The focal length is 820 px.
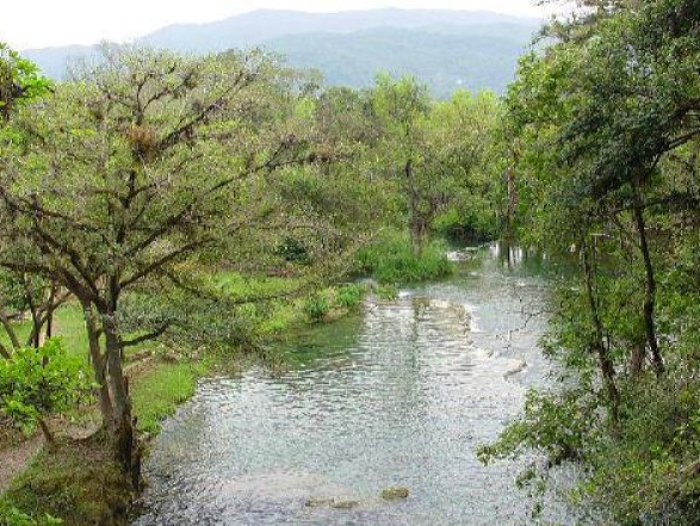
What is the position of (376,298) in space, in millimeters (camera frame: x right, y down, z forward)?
(1854, 2524, 57338)

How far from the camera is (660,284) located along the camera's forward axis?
18904 millimetres

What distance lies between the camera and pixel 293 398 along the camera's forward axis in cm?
3549

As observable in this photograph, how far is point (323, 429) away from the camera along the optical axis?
103 feet

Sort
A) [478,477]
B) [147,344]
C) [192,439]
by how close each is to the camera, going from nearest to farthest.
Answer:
[478,477], [192,439], [147,344]

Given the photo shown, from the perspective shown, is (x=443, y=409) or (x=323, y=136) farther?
(x=443, y=409)

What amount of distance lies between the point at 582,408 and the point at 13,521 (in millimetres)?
11082

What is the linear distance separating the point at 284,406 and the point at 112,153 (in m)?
15.1

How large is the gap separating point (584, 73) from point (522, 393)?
2218 centimetres

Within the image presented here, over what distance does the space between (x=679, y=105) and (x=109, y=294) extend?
17.1 m

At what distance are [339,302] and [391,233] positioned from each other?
16912mm

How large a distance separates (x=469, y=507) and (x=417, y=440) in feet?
18.8

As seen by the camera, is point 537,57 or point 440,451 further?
point 440,451

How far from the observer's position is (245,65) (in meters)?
24.0

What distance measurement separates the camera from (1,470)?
2774 cm

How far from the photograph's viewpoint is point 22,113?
19.5m

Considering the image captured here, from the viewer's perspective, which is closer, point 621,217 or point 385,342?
point 621,217

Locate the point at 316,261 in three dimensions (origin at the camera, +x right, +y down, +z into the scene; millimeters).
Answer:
(-1052, -35, 25893)

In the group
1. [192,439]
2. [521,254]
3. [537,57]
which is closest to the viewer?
[537,57]

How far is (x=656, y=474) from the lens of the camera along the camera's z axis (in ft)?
38.0

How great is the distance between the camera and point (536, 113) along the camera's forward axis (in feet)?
61.8

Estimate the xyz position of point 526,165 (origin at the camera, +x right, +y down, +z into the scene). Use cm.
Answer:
(418, -231, 1917)

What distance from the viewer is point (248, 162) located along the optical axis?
24515 mm
